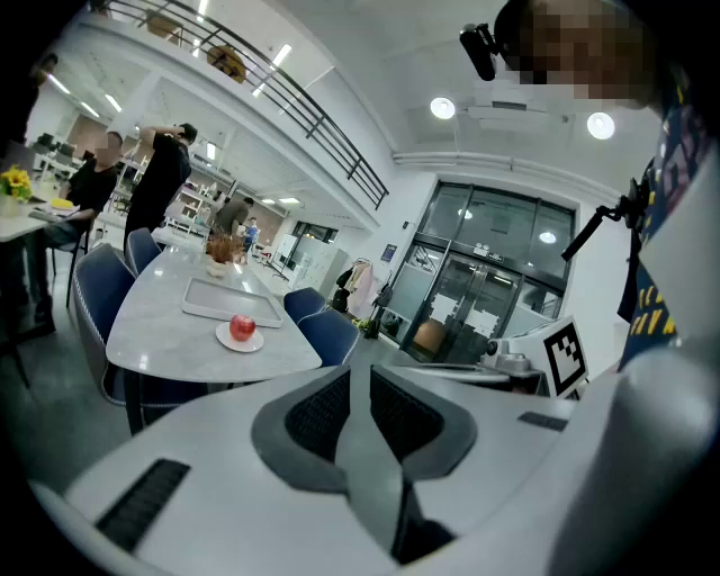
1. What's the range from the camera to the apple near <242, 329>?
About 1.4 ft.
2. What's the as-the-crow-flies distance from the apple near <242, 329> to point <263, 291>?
About 1.9 ft.
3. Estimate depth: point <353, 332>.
About 2.9 ft.
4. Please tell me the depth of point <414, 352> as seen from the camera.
About 10.9 ft.
